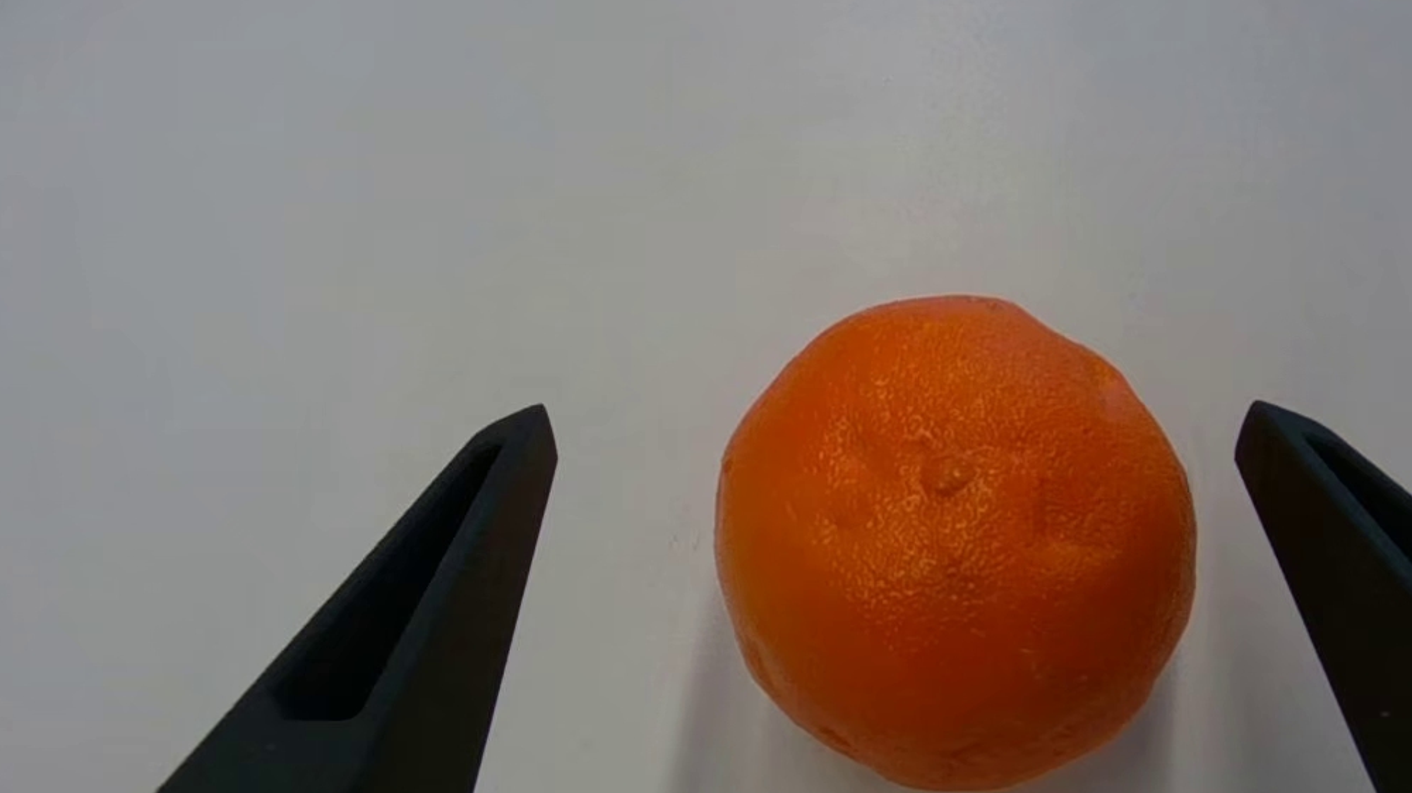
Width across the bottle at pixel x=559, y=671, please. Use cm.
There isn't a bottle in this view.

